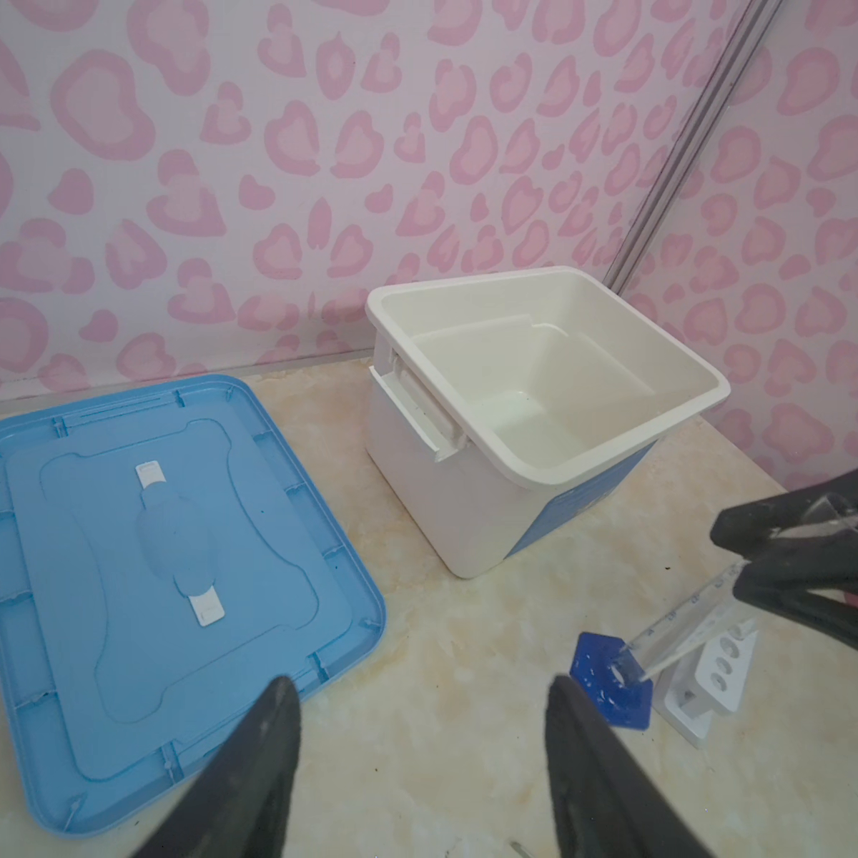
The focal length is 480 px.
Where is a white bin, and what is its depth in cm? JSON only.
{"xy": [533, 385], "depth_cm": 67.3}
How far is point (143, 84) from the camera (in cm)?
38.9
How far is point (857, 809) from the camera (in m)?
0.405
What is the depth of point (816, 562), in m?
0.148
